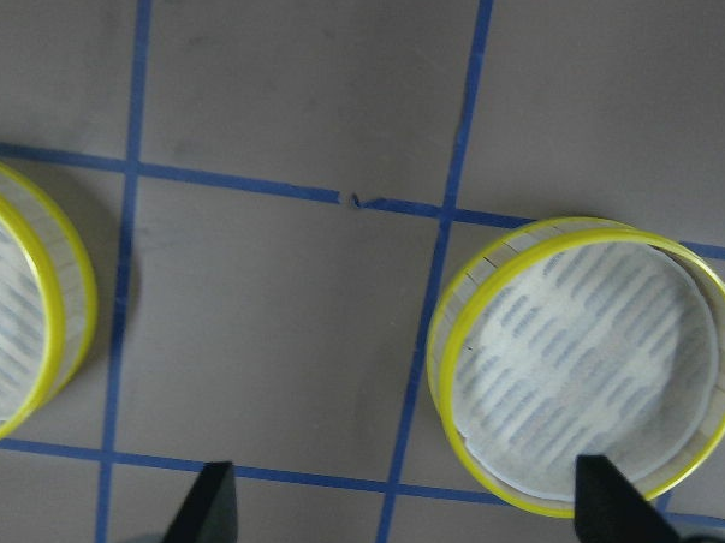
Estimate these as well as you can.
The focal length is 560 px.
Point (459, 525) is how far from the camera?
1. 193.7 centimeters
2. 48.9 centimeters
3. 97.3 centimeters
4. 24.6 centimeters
2

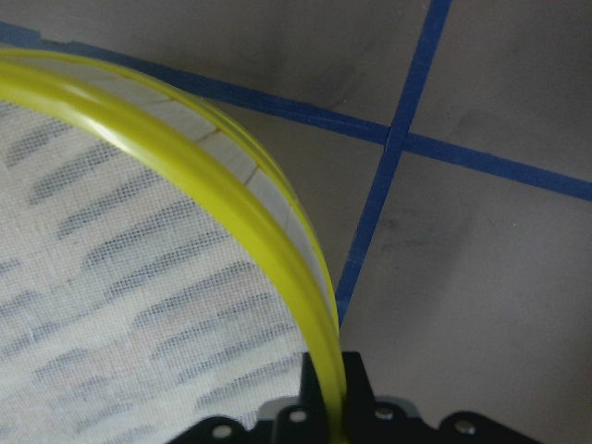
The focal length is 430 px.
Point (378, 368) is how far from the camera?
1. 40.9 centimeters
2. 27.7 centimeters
2

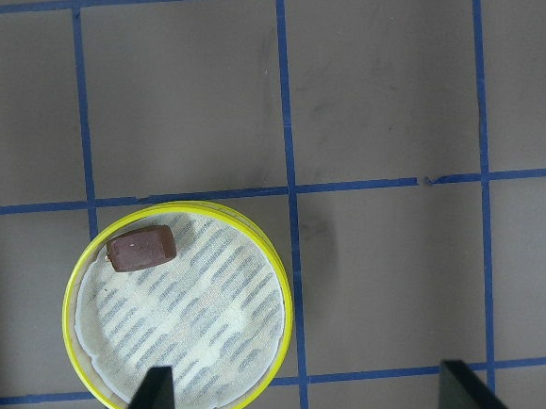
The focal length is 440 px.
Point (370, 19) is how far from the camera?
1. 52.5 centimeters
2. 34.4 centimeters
1

